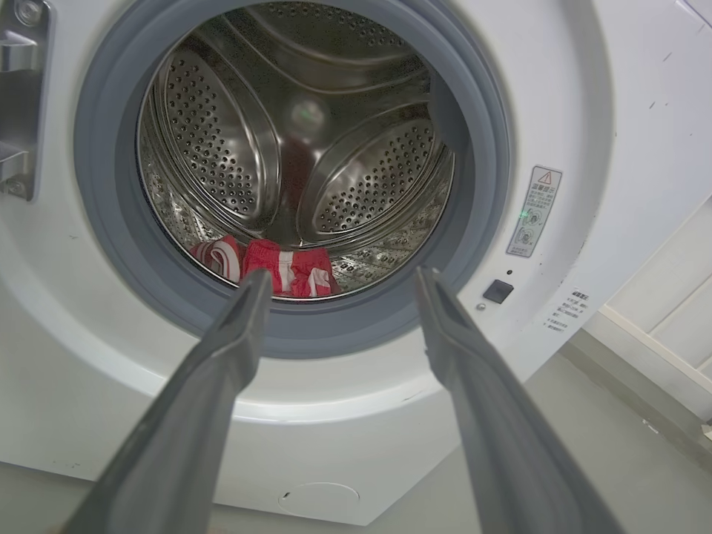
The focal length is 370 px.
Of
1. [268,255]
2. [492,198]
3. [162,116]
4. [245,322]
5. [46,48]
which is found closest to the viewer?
[245,322]

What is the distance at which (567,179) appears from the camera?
300 millimetres

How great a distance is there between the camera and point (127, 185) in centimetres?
31.2

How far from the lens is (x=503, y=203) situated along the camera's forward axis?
1.017ft

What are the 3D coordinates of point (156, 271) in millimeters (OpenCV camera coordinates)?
(-179, 4, 323)

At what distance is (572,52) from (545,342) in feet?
0.87

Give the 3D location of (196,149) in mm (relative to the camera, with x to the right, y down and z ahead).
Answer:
(-282, -207, 632)

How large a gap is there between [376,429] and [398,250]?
32.6 cm

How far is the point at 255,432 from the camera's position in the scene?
0.41 metres

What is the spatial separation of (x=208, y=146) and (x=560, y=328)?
0.60 meters

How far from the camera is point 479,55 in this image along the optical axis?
0.25 m

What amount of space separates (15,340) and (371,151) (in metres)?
0.55

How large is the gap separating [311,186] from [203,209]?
0.20 metres

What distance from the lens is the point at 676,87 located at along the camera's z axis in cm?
24.9

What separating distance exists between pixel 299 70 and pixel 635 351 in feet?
7.32

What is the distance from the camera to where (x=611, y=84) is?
245 mm

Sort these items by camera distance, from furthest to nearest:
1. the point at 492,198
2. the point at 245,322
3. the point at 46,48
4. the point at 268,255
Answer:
the point at 268,255 > the point at 492,198 > the point at 46,48 > the point at 245,322

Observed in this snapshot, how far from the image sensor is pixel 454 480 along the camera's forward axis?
75.3 cm

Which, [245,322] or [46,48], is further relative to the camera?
[46,48]

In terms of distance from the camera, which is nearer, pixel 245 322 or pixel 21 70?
pixel 245 322

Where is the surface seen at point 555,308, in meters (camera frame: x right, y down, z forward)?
(0.192, 0.040, 0.353)

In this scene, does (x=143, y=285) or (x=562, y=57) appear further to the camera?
(x=143, y=285)

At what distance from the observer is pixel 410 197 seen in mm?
710
